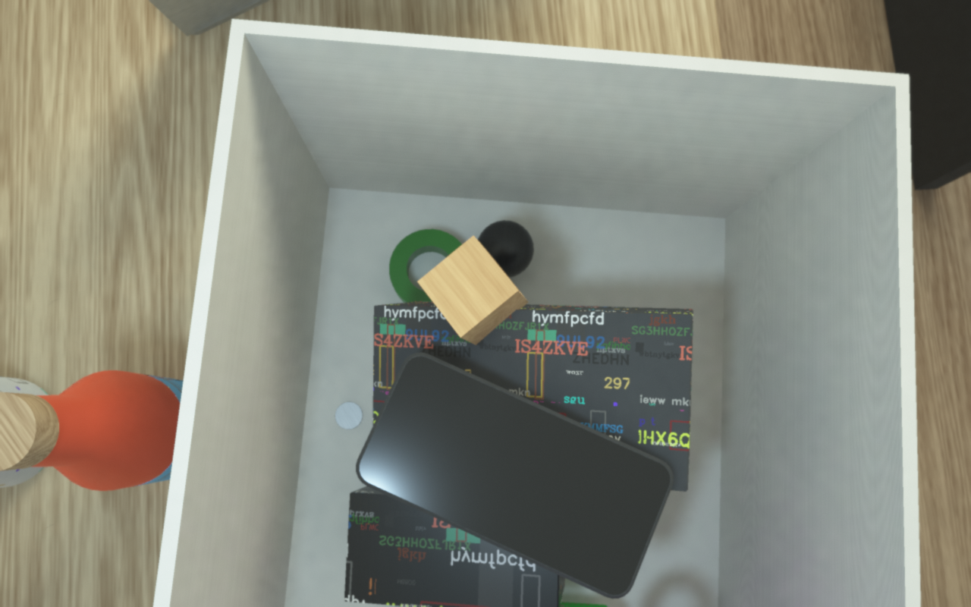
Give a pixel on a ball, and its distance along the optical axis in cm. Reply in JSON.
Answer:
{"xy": [508, 246], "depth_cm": 49.9}

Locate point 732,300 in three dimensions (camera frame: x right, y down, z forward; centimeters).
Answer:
(17.1, -0.2, 52.1)

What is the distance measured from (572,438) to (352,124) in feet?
0.689

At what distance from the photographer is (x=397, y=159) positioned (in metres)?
0.473

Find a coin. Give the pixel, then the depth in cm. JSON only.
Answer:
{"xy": [348, 415], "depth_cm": 51.5}

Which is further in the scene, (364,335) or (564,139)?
(364,335)

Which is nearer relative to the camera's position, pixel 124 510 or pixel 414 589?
pixel 414 589

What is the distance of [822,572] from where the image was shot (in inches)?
14.45

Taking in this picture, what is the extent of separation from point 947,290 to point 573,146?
1.260 metres

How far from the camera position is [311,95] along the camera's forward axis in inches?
15.26

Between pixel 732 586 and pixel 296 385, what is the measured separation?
1.009ft

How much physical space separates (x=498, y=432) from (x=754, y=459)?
190mm

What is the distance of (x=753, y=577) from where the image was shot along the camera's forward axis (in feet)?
1.476

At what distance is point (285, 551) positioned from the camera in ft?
1.597

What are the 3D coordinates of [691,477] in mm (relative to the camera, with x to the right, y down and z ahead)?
(142, 120, 518)

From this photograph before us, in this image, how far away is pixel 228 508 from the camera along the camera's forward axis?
0.357m

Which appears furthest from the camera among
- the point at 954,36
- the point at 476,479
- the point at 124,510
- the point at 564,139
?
the point at 954,36

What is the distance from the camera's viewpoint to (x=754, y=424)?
466 mm

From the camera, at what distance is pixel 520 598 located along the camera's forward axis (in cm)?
41.6
